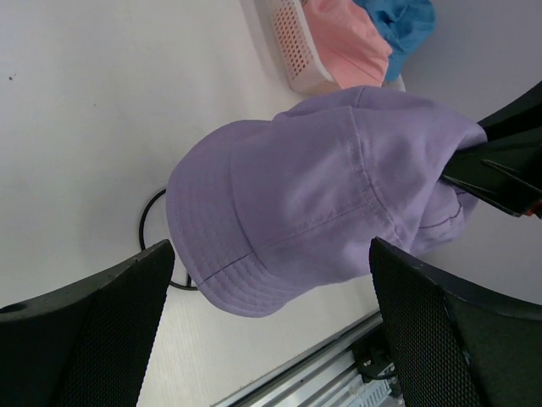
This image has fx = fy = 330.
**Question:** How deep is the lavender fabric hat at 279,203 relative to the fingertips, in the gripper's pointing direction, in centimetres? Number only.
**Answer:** 4.7

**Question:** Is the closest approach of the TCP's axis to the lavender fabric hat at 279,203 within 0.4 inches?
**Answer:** no

